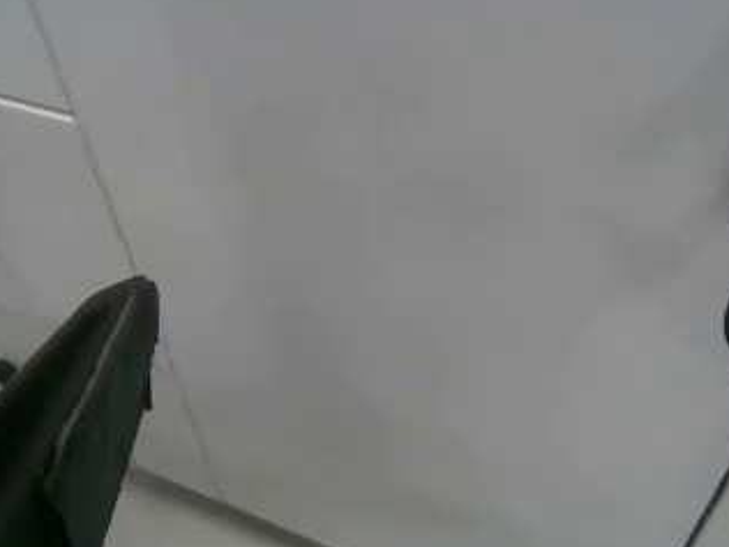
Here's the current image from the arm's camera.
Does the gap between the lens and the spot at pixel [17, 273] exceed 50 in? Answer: No
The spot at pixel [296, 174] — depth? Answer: 15.7 in
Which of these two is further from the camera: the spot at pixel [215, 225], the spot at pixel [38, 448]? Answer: The spot at pixel [215, 225]
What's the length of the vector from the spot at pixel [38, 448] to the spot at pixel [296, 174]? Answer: 12.6 in
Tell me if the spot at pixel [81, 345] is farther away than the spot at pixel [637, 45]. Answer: No
